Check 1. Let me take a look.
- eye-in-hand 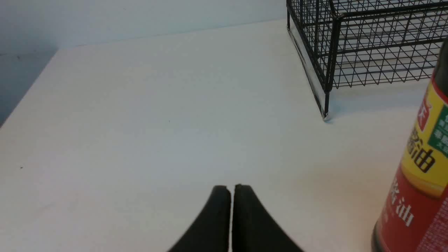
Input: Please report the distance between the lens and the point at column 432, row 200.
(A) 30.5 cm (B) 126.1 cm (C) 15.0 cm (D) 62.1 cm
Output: C
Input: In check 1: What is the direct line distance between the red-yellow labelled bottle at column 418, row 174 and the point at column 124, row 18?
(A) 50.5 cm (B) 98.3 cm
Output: A
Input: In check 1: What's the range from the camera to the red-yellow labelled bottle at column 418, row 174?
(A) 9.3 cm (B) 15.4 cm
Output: B
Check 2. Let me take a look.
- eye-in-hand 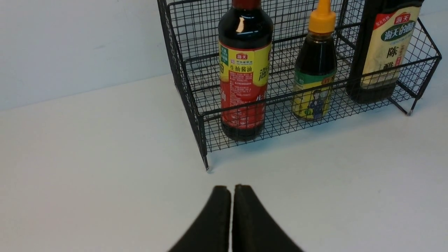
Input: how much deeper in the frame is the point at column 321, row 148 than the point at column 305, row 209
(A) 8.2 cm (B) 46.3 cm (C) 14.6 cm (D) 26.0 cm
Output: A
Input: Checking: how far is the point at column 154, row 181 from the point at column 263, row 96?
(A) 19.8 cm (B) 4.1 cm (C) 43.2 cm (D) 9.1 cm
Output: A
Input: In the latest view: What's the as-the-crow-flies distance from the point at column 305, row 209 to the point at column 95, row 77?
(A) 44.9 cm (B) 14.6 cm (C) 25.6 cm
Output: A
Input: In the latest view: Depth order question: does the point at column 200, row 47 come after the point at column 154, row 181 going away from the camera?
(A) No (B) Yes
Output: B
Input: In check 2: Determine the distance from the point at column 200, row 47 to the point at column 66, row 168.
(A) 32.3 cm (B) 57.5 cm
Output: A
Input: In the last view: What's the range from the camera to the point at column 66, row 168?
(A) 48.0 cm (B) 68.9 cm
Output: A
